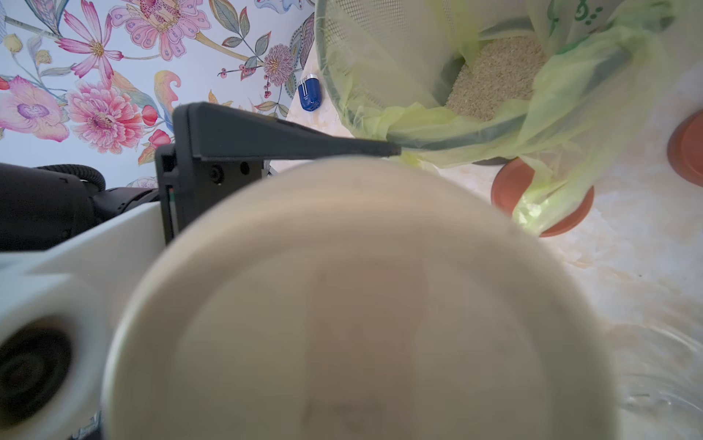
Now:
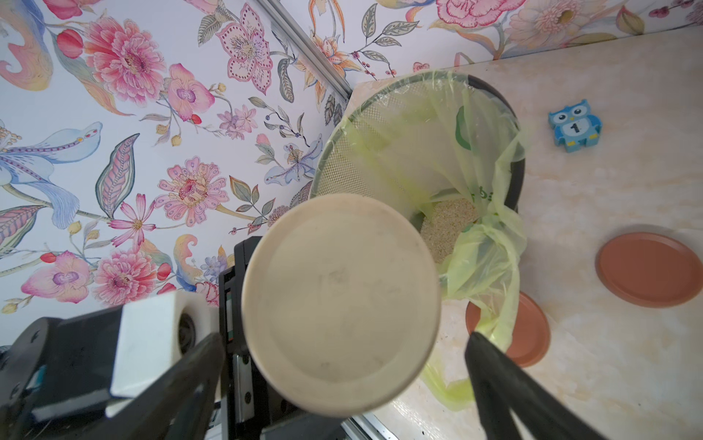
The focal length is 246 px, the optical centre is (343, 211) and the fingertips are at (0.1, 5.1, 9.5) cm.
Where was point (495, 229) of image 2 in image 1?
[647, 32]
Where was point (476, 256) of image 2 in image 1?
[585, 83]
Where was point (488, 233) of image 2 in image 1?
[626, 42]
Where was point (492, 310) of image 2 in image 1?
[553, 172]
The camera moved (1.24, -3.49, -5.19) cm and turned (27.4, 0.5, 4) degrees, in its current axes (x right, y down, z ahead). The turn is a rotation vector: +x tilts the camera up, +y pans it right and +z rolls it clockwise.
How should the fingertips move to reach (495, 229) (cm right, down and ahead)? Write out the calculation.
Same point in image 1: (647, 32)
Lens distortion: small
Without the rotation = (647, 32) rotated by (-27.4, -0.5, -4) degrees = (577, 159)
Disparity in x = 577 - 495 = 82 px
Pixels from centre = 577 - 343 = 234 px
Depth = (focal length * move right - pixels from centre * move ahead) / disparity = (246 * 1.24 - 234 * (-5.19)) / 82 = (305.04 - (-1214.46)) / 82 = 1519.5 / 82 = 18.5 cm
Right of the camera = (x - centre x) * depth / focal length = (495 - 343) * 18.5 / 246 = 11.4 cm
Down from the camera = (y - centre y) * depth / focal length = (229 - 211) * 18.5 / 246 = 1.4 cm
From the fingertips = (right, down, depth) - fingertips = (11.4, 1.4, 18.5) - (0.1, 5.1, 9.5) = (11.3, -3.7, 9.0) cm
Between the fingers? no
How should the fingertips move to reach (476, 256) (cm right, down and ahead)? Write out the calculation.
Same point in image 1: (585, 83)
Lens distortion: small
Without the rotation = (585, 83) rotated by (-27.4, -0.5, -4) degrees = (547, 197)
Disparity in x = 547 - 476 = 71 px
Pixels from centre = 547 - 343 = 204 px
Depth = (focal length * move right - pixels from centre * move ahead) / disparity = (246 * 1.24 - 204 * (-5.19)) / 71 = (305.04 - (-1058.76)) / 71 = 1363.8 / 71 = 19.2 cm
Right of the camera: about 10.4 cm
Down from the camera: about 3.3 cm
From the fingertips = (right, down, depth) - fingertips = (10.4, 3.3, 19.2) - (0.1, 5.1, 9.5) = (10.3, -1.8, 9.7) cm
Between the fingers? no
